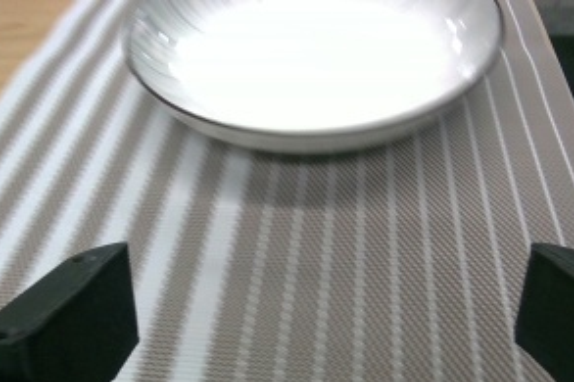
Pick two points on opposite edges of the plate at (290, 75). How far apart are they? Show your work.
True span ≈ 14.7 cm
Edges: (138, 77), (480, 77)
Apparent span = 480 - 138 = 342 px
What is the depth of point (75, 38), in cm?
27.0
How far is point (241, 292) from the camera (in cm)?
15.9
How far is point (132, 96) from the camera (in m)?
0.231
